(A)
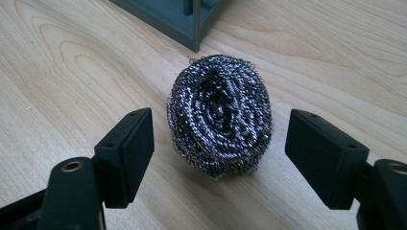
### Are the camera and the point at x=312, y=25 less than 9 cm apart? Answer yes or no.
no

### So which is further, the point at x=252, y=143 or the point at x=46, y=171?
the point at x=46, y=171

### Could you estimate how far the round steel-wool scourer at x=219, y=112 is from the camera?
9.7 cm

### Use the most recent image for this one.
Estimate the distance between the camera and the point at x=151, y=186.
12.6 cm

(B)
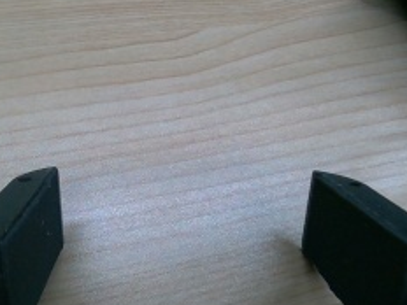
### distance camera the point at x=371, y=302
7.4 cm

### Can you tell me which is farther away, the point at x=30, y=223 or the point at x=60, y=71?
the point at x=60, y=71

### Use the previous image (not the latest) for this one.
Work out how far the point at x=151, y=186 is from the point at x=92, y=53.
11.6 cm

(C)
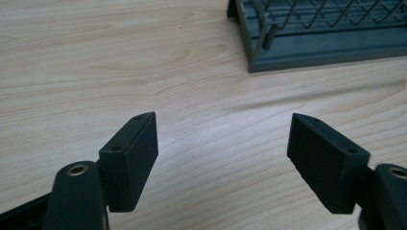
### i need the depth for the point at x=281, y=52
21.8 cm

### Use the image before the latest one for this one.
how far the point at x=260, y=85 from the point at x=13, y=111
8.8 cm

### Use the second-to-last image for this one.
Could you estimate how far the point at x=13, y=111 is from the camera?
12.4 cm

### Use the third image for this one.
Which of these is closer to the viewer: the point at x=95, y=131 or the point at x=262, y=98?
the point at x=95, y=131

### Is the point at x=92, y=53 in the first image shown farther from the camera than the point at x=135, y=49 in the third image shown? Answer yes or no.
no

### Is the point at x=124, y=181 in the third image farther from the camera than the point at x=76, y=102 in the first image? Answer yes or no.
no

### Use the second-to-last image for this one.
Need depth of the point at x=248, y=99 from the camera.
14.1 cm

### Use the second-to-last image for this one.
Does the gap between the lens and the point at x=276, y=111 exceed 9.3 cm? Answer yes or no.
yes

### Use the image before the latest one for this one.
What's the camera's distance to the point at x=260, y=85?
14.5 cm

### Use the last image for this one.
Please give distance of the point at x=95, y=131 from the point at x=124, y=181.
12.3 cm

